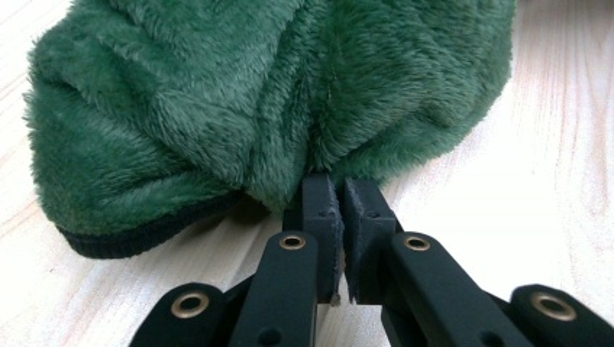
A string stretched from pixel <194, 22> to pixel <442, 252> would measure 8.7 cm.
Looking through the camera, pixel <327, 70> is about 8.1 cm away.
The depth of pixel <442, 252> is 6.7 cm.
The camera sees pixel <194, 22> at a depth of 8.7 cm.
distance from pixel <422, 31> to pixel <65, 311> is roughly 13.8 cm
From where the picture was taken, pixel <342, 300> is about 9.7 cm away.
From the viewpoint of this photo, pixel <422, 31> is 9.1 cm away.
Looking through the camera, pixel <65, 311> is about 9.7 cm away.
